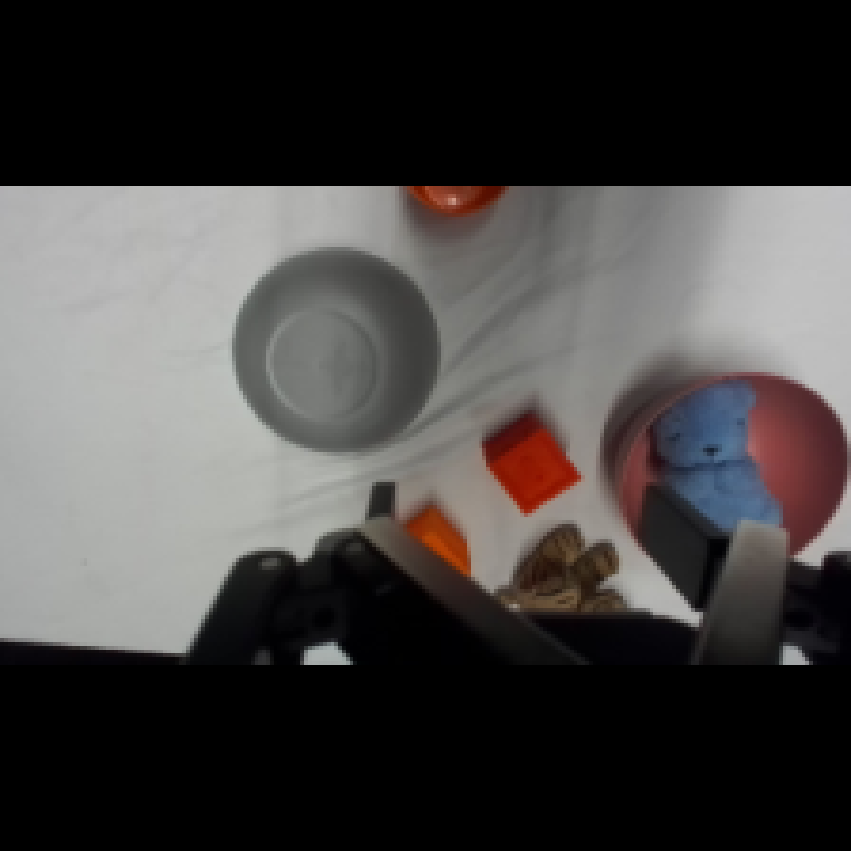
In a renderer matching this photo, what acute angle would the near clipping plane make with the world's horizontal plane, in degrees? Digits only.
14
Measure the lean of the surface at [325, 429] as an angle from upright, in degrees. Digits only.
54
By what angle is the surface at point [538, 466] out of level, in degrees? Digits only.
2
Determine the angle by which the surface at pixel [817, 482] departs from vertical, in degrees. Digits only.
30
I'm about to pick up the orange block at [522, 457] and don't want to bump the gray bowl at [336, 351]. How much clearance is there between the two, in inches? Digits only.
3
